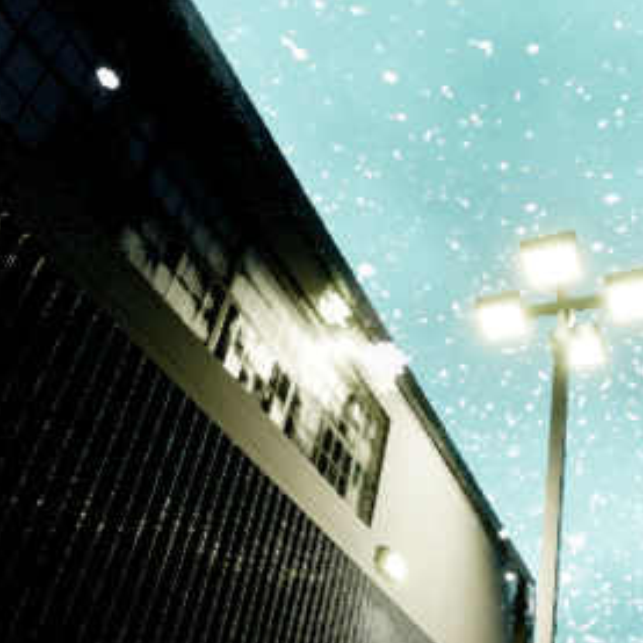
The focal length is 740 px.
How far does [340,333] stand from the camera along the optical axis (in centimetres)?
816

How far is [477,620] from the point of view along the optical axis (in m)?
10.8

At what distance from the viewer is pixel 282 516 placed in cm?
655

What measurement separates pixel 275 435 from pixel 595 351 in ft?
20.3

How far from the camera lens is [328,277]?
8.13 m

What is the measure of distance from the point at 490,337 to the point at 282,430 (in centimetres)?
512

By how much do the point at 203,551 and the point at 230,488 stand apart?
0.62 metres

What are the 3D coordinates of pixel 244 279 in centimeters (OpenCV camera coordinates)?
(-69, -32, 698)

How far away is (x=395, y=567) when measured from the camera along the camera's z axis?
26.4ft

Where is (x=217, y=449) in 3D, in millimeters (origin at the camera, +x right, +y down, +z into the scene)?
(-837, 1050, 5903)

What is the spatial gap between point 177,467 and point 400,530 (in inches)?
164

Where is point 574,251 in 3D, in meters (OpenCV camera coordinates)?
(3.20, -0.80, 9.70)

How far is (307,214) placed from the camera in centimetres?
765

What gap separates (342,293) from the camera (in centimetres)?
830

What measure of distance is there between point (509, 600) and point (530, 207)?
6604 millimetres

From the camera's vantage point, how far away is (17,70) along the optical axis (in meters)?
5.12

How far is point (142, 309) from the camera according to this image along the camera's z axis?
17.9ft
